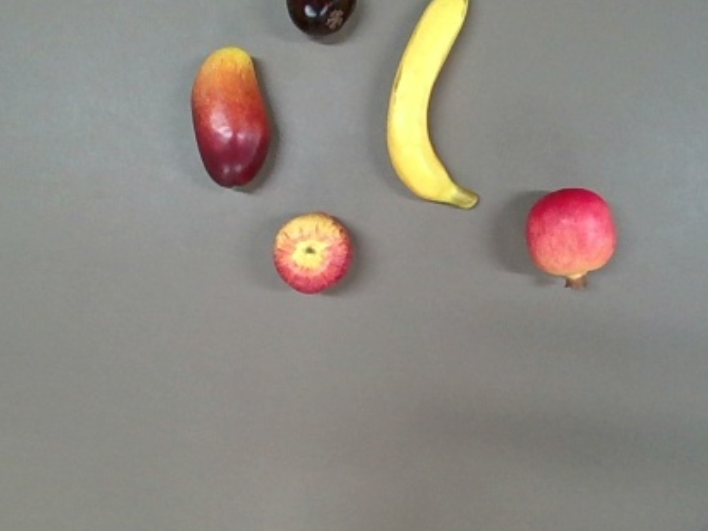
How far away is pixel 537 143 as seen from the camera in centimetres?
62.9

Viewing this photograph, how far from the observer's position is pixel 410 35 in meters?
0.63

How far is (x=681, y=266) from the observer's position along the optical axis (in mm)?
631

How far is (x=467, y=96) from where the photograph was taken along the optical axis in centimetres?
62.9

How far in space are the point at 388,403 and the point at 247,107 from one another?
1.020ft

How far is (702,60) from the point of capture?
61.5cm

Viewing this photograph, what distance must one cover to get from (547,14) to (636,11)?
0.08m

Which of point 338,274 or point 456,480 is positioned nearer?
point 338,274

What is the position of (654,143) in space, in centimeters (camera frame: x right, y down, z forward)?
(27.4, -11.1, 62.4)

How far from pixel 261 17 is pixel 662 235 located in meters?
0.42

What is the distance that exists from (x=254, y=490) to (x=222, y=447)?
5.7 centimetres

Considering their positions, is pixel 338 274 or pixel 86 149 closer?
pixel 338 274

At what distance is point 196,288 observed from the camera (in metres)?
0.66

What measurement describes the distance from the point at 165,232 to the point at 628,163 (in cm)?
44.3

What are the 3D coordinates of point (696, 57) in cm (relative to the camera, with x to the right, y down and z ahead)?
(30.6, -18.5, 61.5)

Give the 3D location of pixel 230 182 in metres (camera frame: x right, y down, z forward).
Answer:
(-0.111, -0.074, 0.605)

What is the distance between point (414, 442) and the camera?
660mm

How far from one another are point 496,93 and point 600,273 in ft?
0.64

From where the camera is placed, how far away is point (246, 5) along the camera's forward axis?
632 mm

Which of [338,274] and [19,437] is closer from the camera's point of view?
[338,274]

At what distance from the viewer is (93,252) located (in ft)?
2.17
